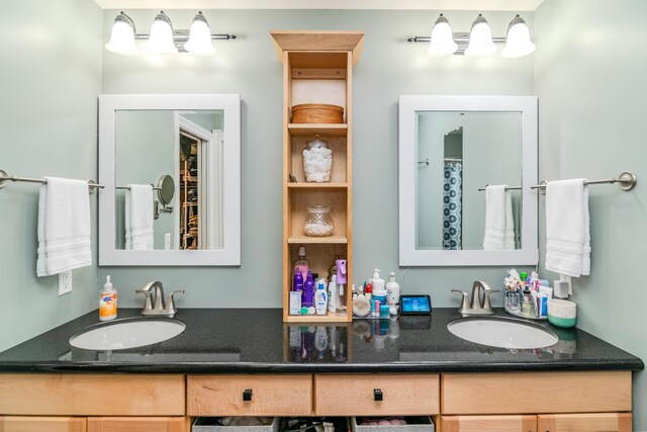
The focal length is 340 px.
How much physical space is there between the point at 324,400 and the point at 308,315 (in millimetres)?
433

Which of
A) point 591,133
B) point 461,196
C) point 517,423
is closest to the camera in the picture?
point 517,423

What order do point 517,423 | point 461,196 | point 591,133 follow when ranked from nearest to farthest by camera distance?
point 517,423
point 591,133
point 461,196

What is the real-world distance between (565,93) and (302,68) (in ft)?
3.91

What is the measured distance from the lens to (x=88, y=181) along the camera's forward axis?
162 cm

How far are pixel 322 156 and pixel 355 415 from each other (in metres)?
1.04

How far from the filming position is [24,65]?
1.27 m

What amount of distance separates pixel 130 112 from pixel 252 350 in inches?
51.2

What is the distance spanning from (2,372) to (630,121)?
88.8 inches

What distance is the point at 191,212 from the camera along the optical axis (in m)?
1.69

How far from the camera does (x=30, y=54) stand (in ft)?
4.26

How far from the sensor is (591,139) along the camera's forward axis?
1354mm

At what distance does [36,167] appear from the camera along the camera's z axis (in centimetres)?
133

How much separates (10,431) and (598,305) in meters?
2.13

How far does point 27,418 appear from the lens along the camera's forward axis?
1136 millimetres

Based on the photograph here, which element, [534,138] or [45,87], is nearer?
[45,87]

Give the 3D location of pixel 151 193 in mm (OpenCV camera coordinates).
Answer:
(-849, -110, 1690)

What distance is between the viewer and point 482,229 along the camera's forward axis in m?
1.71

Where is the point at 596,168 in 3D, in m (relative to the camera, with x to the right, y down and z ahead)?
(1.06, -0.18, 1.33)

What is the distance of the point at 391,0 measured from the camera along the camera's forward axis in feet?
5.41

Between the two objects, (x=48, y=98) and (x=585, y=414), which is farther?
(x=48, y=98)

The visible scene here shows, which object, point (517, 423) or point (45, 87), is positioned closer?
point (517, 423)

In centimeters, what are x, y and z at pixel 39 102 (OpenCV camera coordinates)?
(-111, -44, 134)
